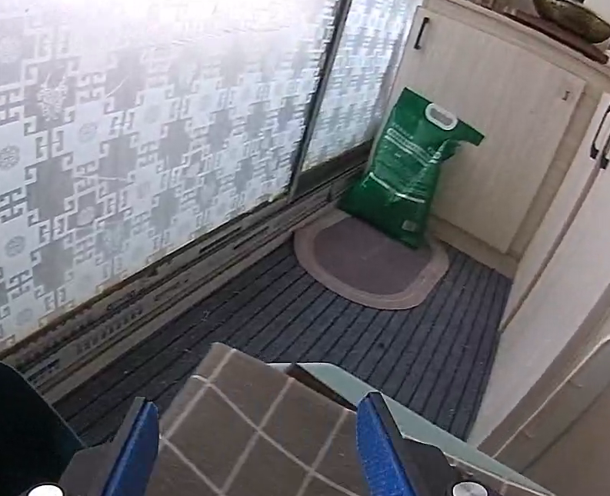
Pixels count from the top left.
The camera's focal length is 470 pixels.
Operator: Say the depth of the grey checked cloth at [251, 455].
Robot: 19.4 centimetres
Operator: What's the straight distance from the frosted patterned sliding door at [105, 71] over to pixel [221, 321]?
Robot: 55.9 centimetres
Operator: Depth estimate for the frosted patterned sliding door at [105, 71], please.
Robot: 48.5 centimetres
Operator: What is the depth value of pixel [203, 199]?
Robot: 82.9 centimetres
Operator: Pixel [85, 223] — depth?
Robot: 57.8 centimetres
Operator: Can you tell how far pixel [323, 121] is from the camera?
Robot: 120.2 centimetres
